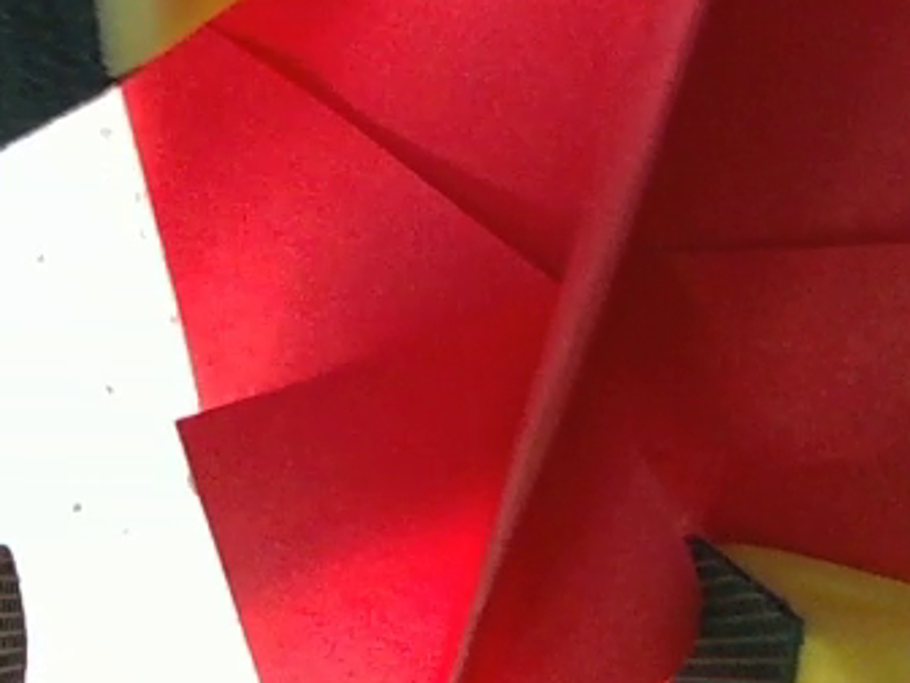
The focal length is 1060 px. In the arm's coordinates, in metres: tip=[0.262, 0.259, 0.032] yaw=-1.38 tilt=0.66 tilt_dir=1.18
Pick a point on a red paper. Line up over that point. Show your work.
Red paper: at (564, 280)
Spot straight below the gripper: (436, 530)
Offset right in the image ~ 0.011 m
Offset up in the image ~ 0.026 m
Image right, in the arm's axes = (cos(yaw), sin(yaw)) = (cos(-1.38), sin(-1.38)) = (0.190, -0.982)
Image up, in the arm's axes = (-sin(yaw), cos(yaw)) = (0.982, 0.190)
Move = offset right * image right + offset up * image up = 0.011 * (0.190, -0.982) + 0.026 * (0.982, 0.190) = (0.028, -0.006) m
Target = tip + move = (0.262, 0.259) + (0.028, -0.006) = (0.290, 0.253) m
Distance to move = sqrt(0.028**2 + (-0.006)**2) = 0.029 m
Already lined up (within 0.02 m)? 0.029 >= 0.02, so no
